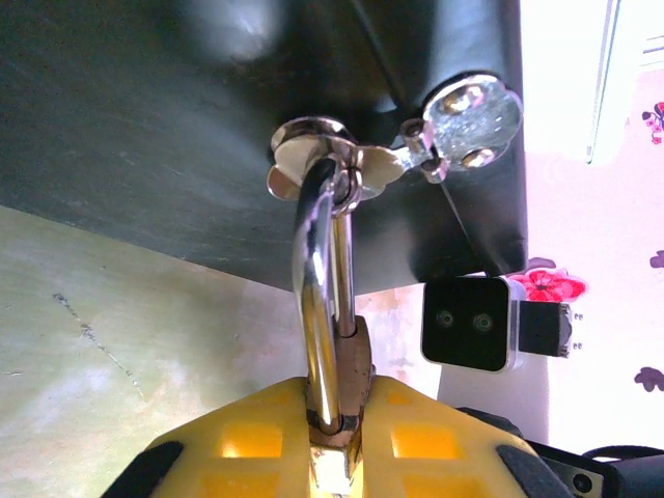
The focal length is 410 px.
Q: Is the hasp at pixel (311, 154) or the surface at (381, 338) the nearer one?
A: The hasp at pixel (311, 154) is closest.
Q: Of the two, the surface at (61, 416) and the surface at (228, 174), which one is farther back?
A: The surface at (61, 416), it's more distant.
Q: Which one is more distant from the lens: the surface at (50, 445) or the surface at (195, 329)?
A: Farther: the surface at (195, 329)
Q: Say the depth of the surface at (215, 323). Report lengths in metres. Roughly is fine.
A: The depth is 0.16 m.
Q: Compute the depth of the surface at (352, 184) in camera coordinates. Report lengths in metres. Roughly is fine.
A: I'd say 0.06 m.
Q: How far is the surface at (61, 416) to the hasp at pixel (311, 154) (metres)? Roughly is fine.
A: roughly 0.10 m
